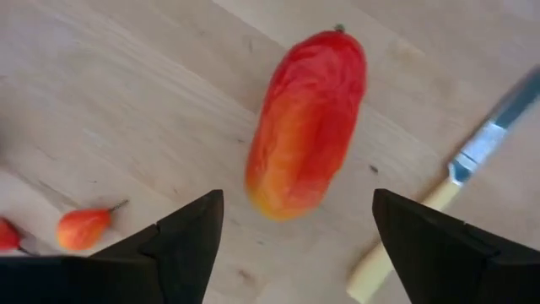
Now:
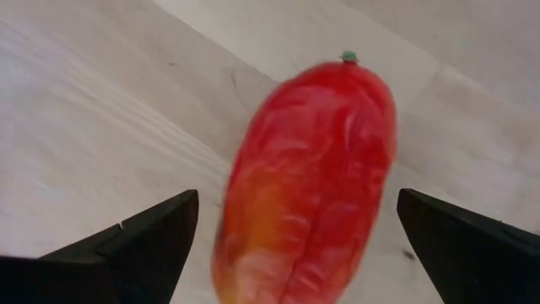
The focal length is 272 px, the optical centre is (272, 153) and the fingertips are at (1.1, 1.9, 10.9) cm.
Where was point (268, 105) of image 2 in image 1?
[288, 58]
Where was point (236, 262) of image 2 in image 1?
[268, 159]
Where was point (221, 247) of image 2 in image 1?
[254, 156]
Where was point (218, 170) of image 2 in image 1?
[239, 114]
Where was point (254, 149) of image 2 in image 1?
[281, 86]
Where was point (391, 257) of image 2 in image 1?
[359, 172]
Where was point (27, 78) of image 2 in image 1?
[75, 43]
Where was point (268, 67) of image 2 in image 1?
[278, 35]
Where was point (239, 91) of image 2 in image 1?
[254, 54]
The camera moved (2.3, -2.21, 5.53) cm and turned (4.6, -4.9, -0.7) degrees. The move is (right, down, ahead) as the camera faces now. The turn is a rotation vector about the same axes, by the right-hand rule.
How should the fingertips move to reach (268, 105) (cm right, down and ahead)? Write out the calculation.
Same point in image 1: (288, 58)
Lens distortion: small
Corrected for the turn = (288, 58) rotated by (-4.6, 4.9, 0.7) degrees = (312, 82)
Parallax in x = 312 - 268 = 44 px
Pixels from centre = 312 - 272 = 40 px
Depth = (focal length * move right - pixels from centre * move ahead) / parallax = (272 * 2.3 - 40 * 5.53) / 44 = (625.6 - 221.2) / 44 = 404.4 / 44 = 9.2 cm
Right of the camera = (x - centre x) * depth / focal length = (268 - 272) * 9.2 / 272 = -0.1 cm
Down from the camera = (y - centre y) * depth / focal length = (105 - 153) * 9.2 / 272 = -1.6 cm
From the fingertips = (right, down, depth) - fingertips = (-0.1, -1.6, 9.2) - (1.1, 1.9, 10.9) = (-1.2, -3.5, -1.7) cm
Is that point where the fingertips would close? no
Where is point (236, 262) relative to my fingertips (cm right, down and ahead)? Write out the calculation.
Same point in image 1: (268, 159)
Lens distortion: small
Corrected for the turn = (268, 159) rotated by (-4.6, 4.9, 0.7) degrees = (291, 181)
Parallax in y = 181 - 262 = -81 px
Pixels from centre = 181 - 153 = 28 px
Depth = (focal length * move down - pixels from centre * move ahead) / parallax = (272 * (-2.21) - 28 * 5.53) / (-81) = (-601.12 - 154.84) / (-81) = -755.96 / (-81) = 9.3 cm
Right of the camera = (x - centre x) * depth / focal length = (236 - 272) * 9.3 / 272 = -1.2 cm
Down from the camera = (y - centre y) * depth / focal length = (262 - 153) * 9.3 / 272 = 3.7 cm
From the fingertips = (right, down, depth) - fingertips = (-1.2, 3.7, 9.3) - (1.1, 1.9, 10.9) = (-2.3, 1.8, -1.6) cm
Is that point where the fingertips would close? maybe
